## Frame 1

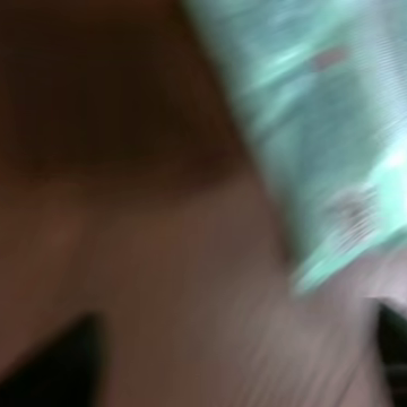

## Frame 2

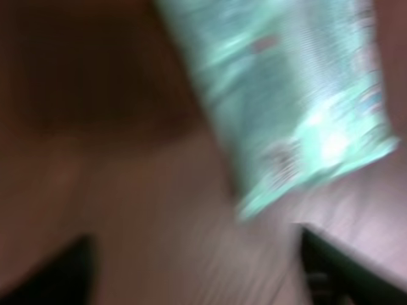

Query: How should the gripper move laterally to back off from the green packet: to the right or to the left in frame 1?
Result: left
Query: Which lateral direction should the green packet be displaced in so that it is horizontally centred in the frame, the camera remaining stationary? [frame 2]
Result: left
